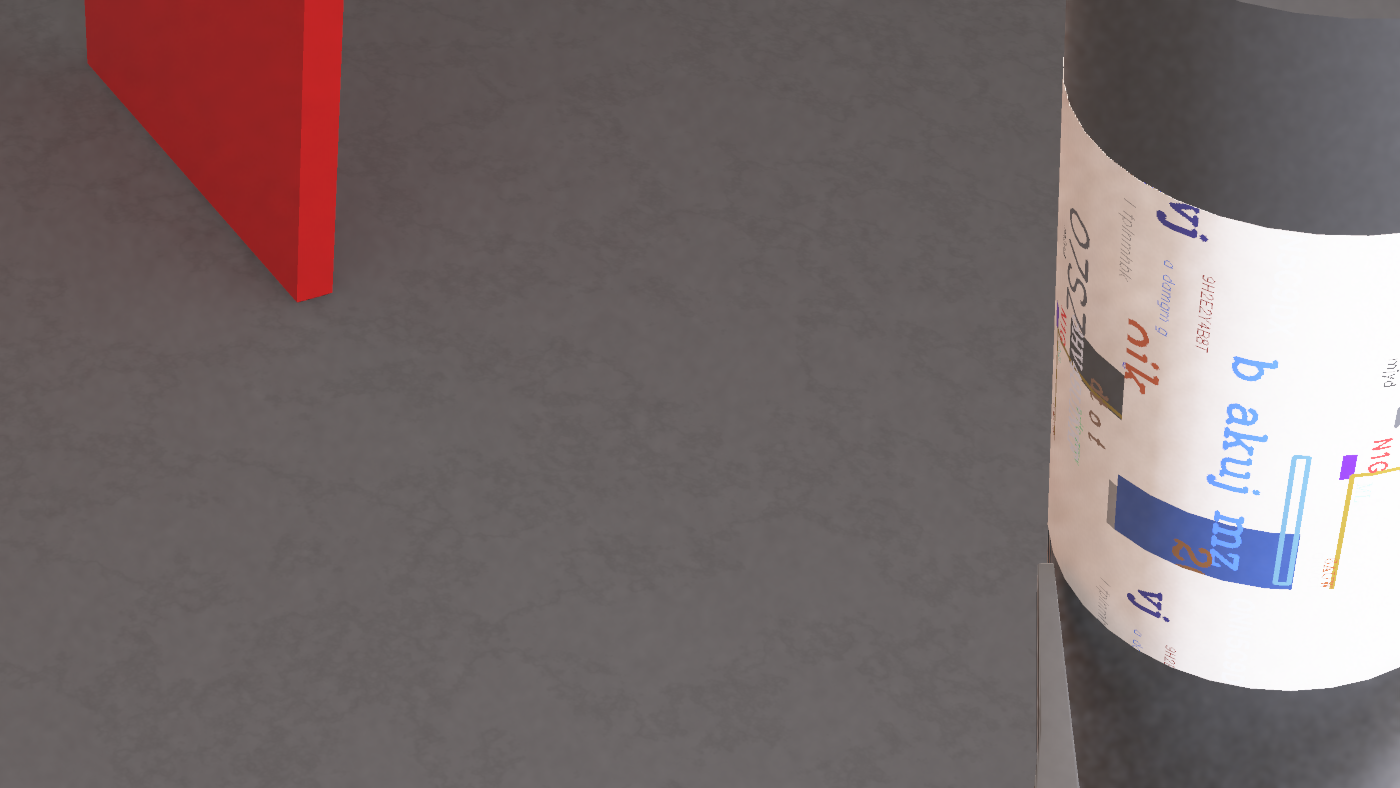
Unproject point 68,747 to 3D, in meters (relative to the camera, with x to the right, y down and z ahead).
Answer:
(-0.457, 0.256, 1.484)

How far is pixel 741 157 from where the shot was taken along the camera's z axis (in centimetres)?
227.0

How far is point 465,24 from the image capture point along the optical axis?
242.1cm

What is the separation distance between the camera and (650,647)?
1648 millimetres

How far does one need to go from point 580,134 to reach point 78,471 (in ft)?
2.48

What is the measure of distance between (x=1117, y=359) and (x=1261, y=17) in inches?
3.25

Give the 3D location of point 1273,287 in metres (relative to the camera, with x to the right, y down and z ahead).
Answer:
(0.092, -0.017, 0.328)

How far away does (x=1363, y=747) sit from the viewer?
0.41m

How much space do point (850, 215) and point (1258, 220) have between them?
1.89 meters

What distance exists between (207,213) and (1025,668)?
928 mm

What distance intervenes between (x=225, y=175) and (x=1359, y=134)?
1.79 m

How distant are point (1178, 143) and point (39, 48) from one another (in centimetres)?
210.8

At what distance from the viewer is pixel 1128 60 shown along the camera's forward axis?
320 mm

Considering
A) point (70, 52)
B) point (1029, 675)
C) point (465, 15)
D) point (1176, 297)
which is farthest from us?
point (465, 15)

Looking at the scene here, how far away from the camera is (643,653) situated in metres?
1.64

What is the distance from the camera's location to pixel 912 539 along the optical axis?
70.82 inches

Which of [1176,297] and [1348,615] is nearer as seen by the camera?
[1176,297]

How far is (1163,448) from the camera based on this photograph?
0.37 metres

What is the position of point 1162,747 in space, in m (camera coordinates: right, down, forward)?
(0.095, 0.073, 0.423)

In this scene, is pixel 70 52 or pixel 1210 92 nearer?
pixel 1210 92

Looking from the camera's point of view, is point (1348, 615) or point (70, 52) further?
point (70, 52)

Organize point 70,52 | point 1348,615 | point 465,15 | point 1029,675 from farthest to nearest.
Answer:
point 465,15
point 70,52
point 1029,675
point 1348,615

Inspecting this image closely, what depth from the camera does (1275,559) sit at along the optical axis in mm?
372
